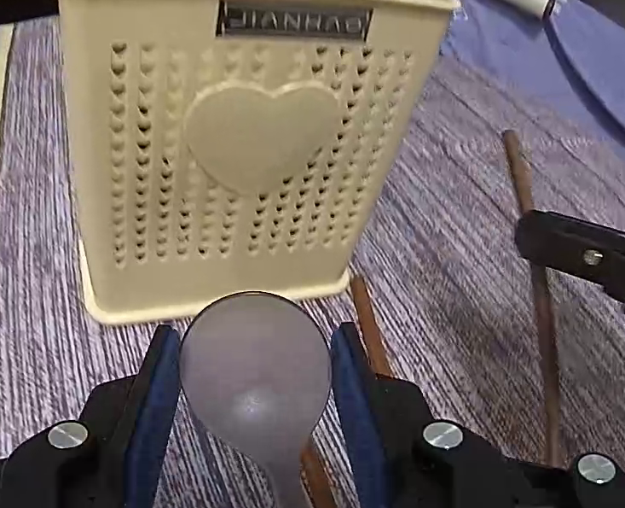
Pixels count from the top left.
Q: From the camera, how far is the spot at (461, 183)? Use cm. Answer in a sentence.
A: I'd estimate 37.5 cm.
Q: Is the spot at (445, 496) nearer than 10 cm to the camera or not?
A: yes
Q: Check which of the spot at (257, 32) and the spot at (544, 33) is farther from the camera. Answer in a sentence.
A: The spot at (544, 33) is the farther one.
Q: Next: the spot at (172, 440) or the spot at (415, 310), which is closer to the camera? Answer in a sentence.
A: The spot at (172, 440) is nearer.
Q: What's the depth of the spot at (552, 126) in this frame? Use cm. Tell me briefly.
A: 49.9 cm or so.
